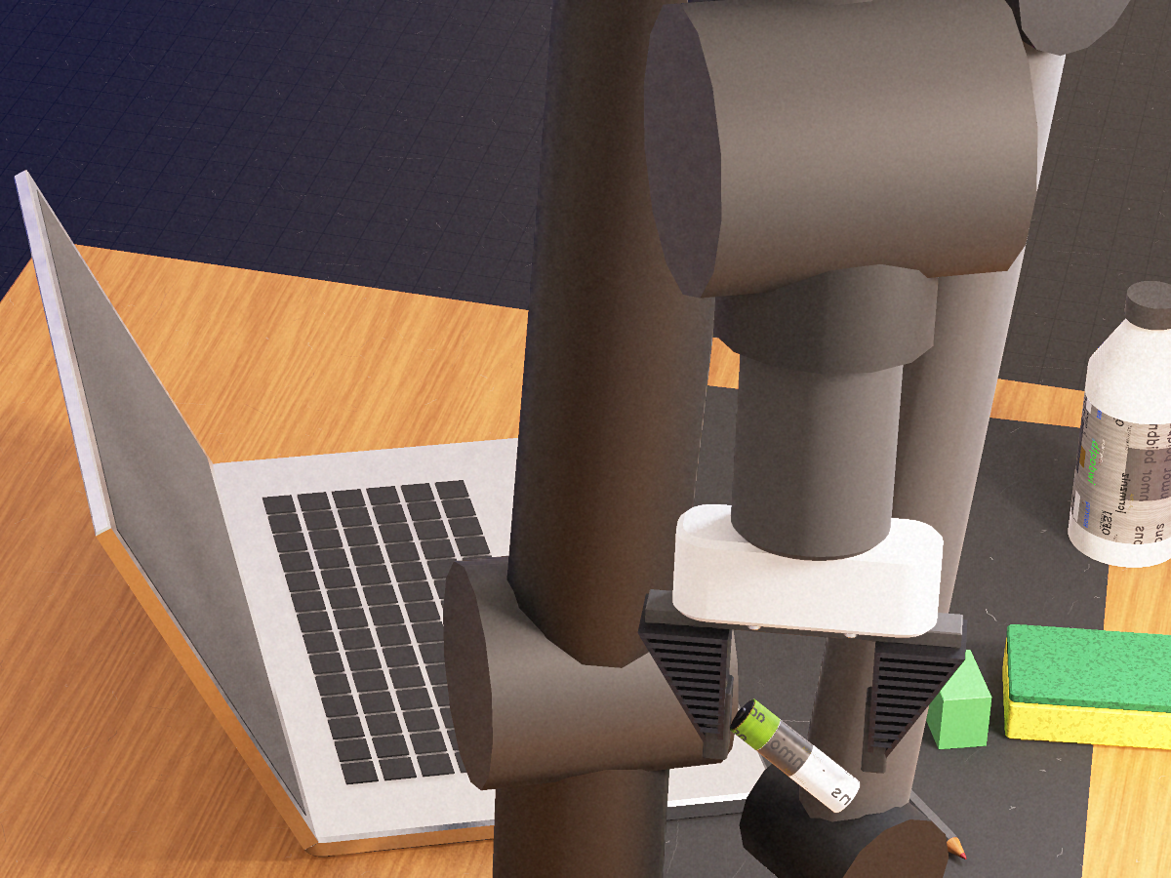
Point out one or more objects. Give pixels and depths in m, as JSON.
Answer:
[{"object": "battery", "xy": [794, 756], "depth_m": 1.482}, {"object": "bottle", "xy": [1127, 439], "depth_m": 2.198}]

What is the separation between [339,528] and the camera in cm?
221.8

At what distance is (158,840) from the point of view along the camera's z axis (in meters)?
2.000

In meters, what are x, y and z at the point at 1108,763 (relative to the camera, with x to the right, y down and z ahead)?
(0.263, 0.163, 2.085)

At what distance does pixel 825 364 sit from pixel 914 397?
1.154 ft

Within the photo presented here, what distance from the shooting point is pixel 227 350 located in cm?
239.7

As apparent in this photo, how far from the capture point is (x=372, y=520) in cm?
222.6

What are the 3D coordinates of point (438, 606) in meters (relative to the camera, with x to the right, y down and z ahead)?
(-0.077, 0.087, 2.159)

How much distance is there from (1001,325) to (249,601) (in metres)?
0.566

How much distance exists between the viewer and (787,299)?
54.31 inches

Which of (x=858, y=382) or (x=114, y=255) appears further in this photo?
(x=114, y=255)

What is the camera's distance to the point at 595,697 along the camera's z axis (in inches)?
69.13

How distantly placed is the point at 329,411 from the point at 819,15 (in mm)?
1015

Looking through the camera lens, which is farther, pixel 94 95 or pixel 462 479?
pixel 94 95

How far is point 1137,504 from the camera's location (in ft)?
7.275

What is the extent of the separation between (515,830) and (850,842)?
14.7 cm

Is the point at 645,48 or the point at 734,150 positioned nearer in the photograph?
the point at 734,150

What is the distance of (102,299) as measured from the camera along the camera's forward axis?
2.179m
